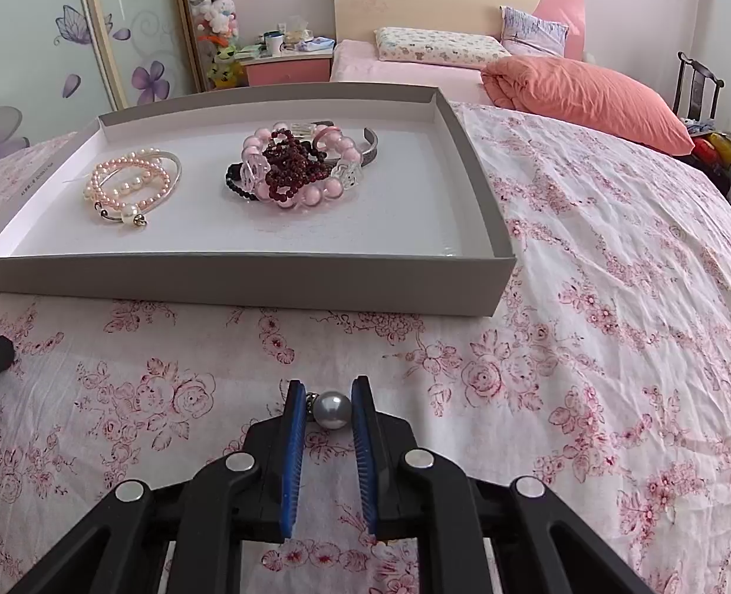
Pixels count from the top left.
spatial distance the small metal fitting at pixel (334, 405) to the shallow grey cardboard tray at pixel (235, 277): 62 millimeters.
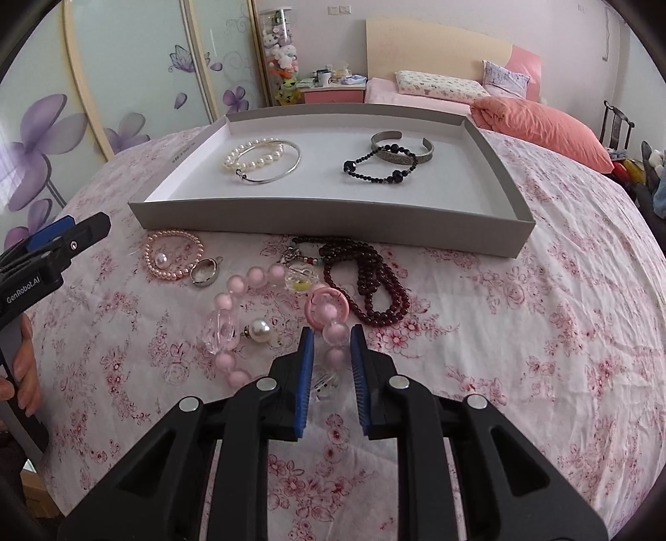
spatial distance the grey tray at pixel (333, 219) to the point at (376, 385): 103 millimeters.
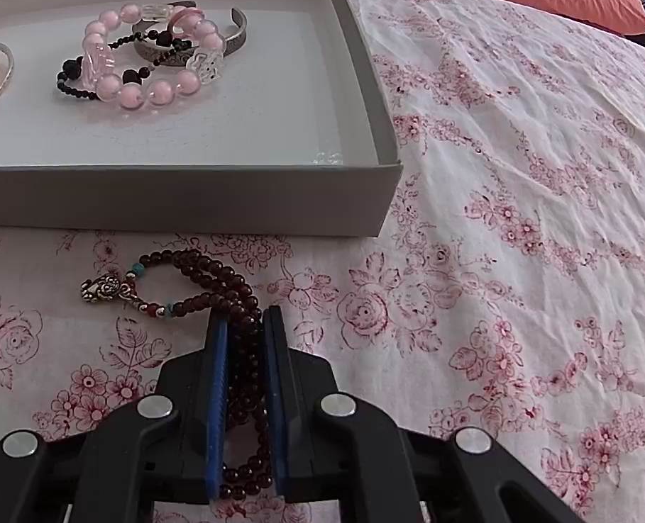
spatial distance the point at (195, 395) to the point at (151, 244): 76 millimeters.
